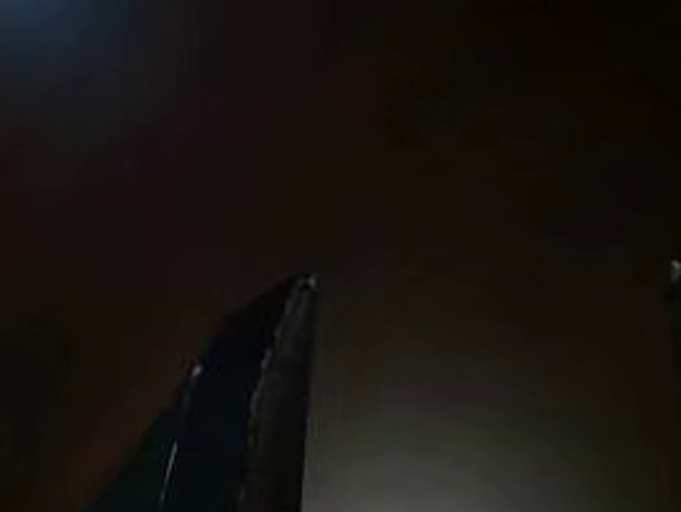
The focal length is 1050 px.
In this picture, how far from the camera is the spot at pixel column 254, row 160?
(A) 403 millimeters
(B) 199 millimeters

B

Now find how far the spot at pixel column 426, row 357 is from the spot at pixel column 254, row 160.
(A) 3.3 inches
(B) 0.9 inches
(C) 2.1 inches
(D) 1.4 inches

C

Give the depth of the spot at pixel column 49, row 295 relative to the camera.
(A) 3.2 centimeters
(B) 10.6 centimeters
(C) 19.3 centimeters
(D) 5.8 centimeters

C

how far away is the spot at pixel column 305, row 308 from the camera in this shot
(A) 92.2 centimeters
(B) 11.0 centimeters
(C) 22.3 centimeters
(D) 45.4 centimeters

B

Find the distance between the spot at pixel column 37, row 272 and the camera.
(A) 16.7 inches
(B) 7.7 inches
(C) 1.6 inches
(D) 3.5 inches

B

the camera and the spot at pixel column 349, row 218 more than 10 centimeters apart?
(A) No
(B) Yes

B

